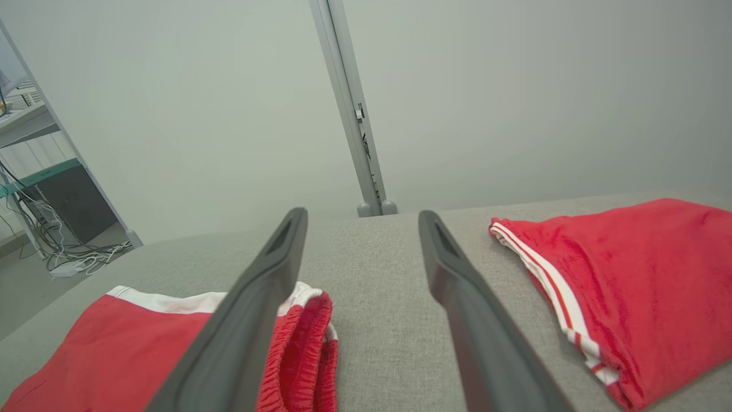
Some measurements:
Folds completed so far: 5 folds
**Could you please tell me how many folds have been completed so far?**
5 folds

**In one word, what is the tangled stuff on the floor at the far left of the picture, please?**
Cables

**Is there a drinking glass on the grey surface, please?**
No, there is no drinking glass on the grey surface.

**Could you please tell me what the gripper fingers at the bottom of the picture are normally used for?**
They are normally used for grasping and holding objects.

**Quick one: depth of the point at 635,275, in centimetres? Use a full sentence.**
The depth of the point at 635,275 is 21.9 centimeters.

